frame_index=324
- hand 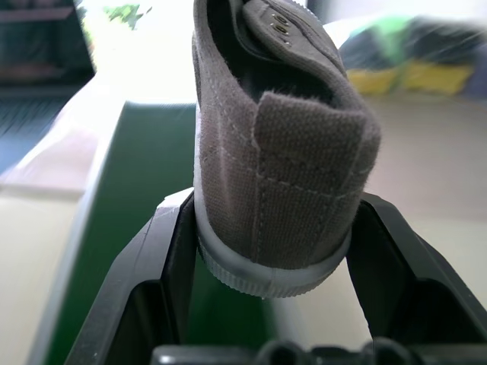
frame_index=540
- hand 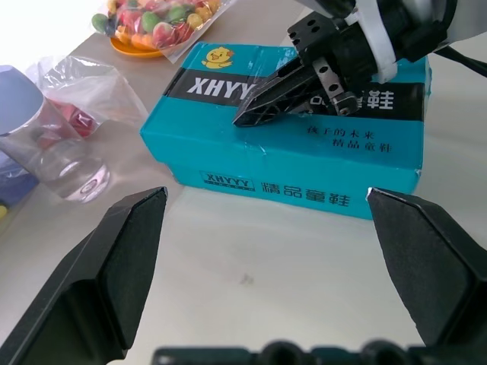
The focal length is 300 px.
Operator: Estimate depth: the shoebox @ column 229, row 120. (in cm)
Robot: 24.7
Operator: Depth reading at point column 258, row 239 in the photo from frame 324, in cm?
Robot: 6.7
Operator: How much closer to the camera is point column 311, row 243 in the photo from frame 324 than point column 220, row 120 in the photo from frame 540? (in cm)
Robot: 18.2
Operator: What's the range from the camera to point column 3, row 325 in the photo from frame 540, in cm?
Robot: 28.0
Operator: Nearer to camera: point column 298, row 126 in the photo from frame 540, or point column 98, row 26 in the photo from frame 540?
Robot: point column 298, row 126 in the photo from frame 540
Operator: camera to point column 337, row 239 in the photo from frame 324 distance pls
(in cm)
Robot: 7.2
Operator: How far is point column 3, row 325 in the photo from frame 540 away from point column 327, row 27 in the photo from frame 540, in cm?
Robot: 37.6
